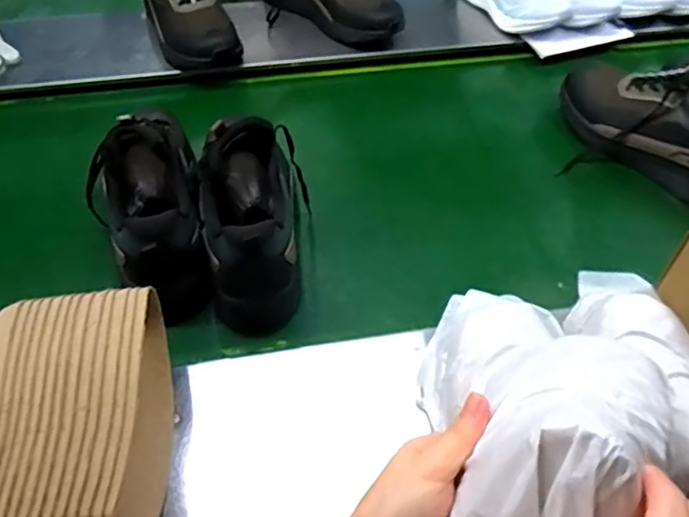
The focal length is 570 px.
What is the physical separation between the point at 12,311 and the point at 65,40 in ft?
2.397

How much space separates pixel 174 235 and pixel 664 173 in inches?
25.15

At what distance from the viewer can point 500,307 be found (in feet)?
1.771

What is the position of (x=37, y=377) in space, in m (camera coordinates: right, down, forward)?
(-0.228, 0.088, 0.417)

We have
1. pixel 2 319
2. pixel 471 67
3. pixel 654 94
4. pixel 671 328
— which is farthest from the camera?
pixel 471 67

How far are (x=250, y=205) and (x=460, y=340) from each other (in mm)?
276

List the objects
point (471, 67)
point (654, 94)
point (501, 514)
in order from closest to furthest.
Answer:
point (501, 514)
point (654, 94)
point (471, 67)

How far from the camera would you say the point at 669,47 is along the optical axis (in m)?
1.057

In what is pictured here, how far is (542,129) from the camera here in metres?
0.878

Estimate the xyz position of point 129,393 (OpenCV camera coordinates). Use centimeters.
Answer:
(-15.9, 9.9, 41.8)

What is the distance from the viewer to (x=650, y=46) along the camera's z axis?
3.456 feet

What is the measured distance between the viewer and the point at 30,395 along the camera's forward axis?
0.408m

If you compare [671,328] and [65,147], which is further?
[65,147]

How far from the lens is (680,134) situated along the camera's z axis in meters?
0.745

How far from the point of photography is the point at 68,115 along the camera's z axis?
89.6 cm

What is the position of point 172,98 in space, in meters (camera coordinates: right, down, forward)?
(-0.288, -0.268, 0.930)

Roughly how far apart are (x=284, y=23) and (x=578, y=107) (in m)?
0.533

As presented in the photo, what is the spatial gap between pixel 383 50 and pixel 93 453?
2.690 feet

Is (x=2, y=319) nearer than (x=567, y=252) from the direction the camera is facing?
Yes

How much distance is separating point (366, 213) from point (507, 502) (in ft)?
1.677

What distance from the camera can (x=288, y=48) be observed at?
103.7 centimetres

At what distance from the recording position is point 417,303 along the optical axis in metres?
0.673
